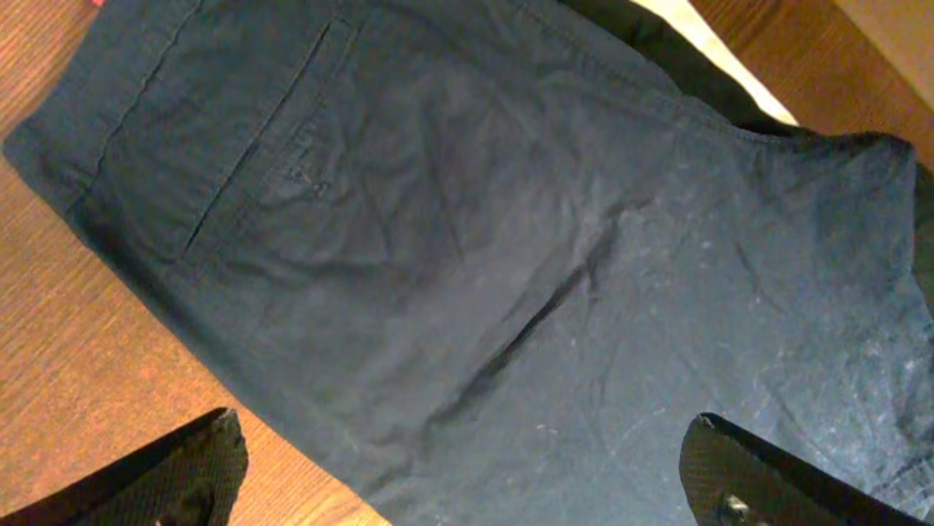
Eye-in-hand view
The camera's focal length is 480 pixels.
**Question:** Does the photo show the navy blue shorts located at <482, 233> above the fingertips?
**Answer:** Yes

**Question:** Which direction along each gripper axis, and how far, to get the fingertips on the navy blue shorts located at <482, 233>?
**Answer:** Right: 0.009 metres, then down: 0.021 metres, then forward: 0.166 metres

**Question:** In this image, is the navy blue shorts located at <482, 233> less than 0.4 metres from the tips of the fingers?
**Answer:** Yes

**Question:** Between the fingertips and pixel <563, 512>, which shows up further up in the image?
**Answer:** The fingertips

